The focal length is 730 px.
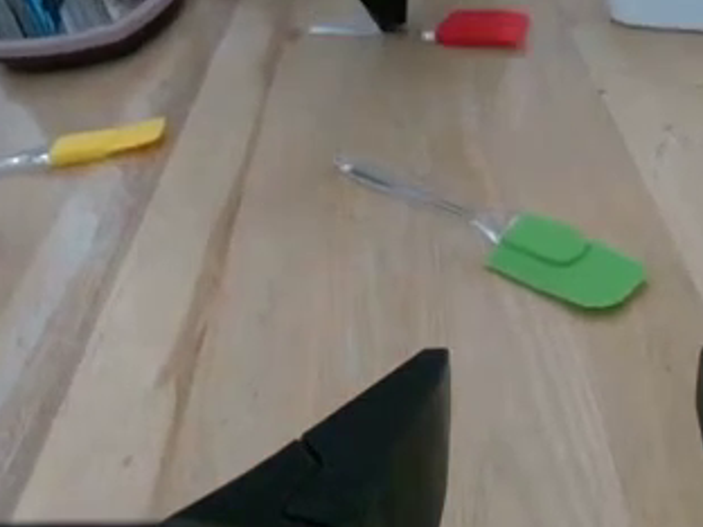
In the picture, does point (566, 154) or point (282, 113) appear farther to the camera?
point (282, 113)

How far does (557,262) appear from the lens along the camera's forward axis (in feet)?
0.892

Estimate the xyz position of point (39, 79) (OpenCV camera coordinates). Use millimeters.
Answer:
(-207, -126, 546)

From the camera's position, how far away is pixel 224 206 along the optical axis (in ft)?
1.210

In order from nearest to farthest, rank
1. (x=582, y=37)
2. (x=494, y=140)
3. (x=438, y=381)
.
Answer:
(x=438, y=381)
(x=494, y=140)
(x=582, y=37)

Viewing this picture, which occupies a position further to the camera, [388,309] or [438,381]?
[388,309]

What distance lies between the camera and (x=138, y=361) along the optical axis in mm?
297

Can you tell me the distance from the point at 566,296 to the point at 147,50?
40.3cm

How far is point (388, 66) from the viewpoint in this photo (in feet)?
1.486

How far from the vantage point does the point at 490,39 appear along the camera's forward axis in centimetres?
44.5

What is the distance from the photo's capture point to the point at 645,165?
12.45 inches

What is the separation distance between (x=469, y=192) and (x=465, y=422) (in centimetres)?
12.9

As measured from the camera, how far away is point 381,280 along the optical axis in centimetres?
29.8

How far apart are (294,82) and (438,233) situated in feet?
0.628

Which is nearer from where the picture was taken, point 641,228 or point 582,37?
point 641,228

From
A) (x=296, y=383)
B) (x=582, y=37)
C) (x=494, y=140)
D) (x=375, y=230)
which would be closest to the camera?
(x=296, y=383)

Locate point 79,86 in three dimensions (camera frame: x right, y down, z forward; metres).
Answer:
(-0.175, -0.117, 0.524)

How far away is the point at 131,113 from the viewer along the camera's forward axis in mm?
473

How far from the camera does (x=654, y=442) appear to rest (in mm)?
209

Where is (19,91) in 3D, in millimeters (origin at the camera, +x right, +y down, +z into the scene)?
(-217, -116, 537)

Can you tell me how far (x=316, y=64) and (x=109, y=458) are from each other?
29.3cm

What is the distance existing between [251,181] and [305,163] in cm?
2.8

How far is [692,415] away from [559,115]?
19.8 cm
